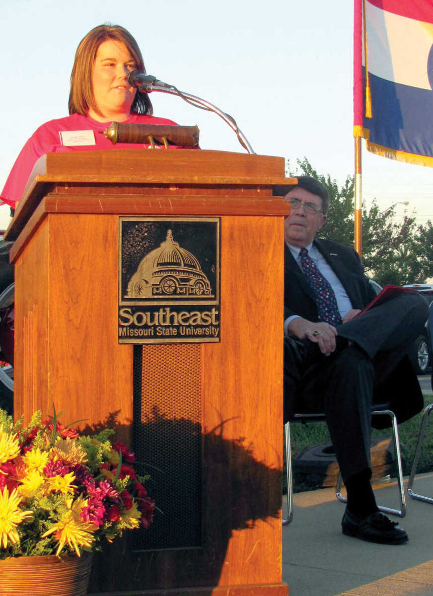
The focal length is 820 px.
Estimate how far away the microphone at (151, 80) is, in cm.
282.4
